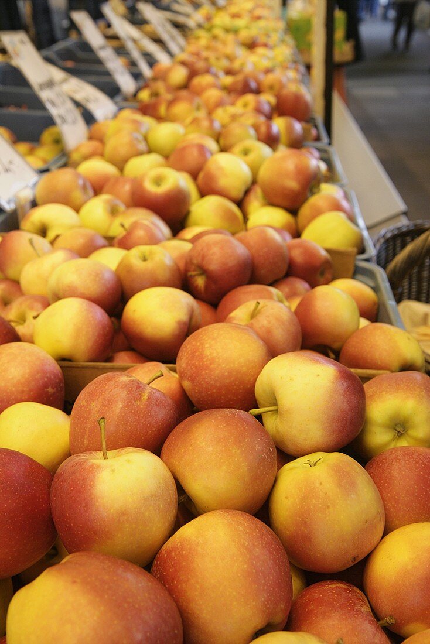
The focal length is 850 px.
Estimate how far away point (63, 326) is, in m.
0.72
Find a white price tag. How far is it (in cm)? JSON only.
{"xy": [104, 52], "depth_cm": 148.4}
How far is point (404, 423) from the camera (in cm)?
64.1
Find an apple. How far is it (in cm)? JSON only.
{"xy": [114, 503], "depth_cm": 53.3}
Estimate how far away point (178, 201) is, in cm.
95.9
